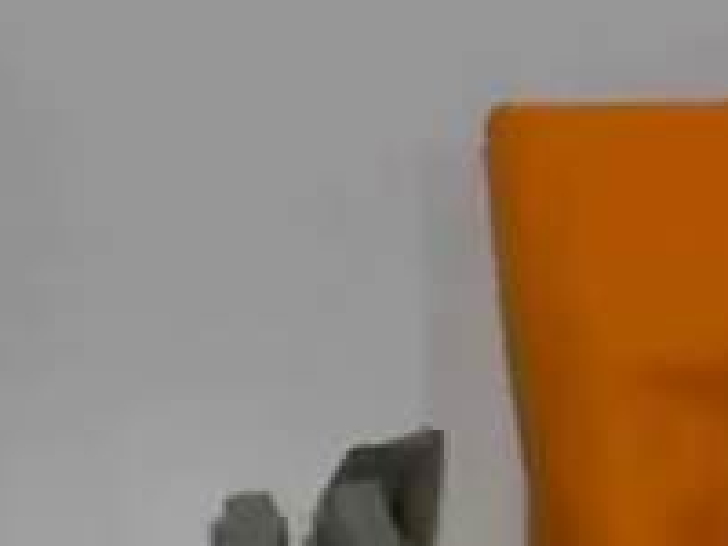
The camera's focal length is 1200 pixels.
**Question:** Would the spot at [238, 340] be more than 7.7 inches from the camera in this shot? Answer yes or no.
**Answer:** yes

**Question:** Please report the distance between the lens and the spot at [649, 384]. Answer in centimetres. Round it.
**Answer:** Close to 25 centimetres.

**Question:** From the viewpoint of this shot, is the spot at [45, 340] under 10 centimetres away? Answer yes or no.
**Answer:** no

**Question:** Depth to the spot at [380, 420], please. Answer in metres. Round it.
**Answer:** I'd estimate 0.25 metres.

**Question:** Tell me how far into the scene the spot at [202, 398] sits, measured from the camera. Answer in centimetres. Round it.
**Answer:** I'd say 25 centimetres.

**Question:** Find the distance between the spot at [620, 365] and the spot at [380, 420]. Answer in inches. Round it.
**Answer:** I'd say 2 inches.

